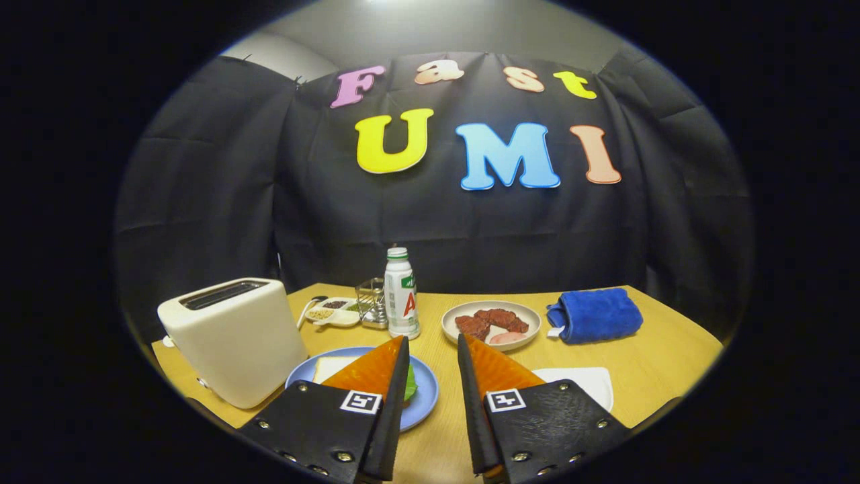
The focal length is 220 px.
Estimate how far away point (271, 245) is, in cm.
77.7
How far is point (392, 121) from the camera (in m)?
0.692
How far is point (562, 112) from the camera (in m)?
0.563
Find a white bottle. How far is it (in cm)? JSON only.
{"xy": [400, 295], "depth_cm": 38.1}
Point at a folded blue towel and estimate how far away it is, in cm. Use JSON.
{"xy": [594, 315], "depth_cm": 29.7}
